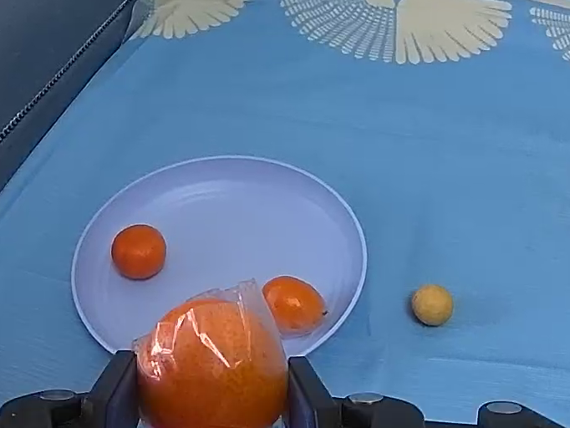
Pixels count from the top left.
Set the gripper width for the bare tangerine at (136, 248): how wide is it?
3.9 cm.
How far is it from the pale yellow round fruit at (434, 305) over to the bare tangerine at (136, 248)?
20.3 cm.
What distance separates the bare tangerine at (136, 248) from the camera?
43.0 cm.
